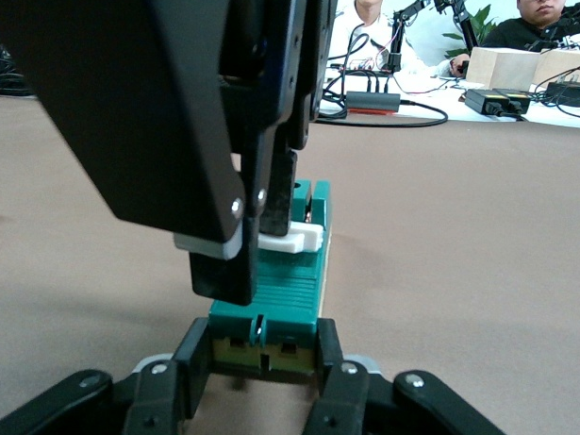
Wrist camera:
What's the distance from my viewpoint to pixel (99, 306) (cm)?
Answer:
About 18.9 cm.
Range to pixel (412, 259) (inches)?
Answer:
9.0 in.
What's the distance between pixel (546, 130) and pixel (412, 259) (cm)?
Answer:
I get 44.9 cm.
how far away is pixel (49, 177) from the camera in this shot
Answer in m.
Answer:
0.343 m or so.
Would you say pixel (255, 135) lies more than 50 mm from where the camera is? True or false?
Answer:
True
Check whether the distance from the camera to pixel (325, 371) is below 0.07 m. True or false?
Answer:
False
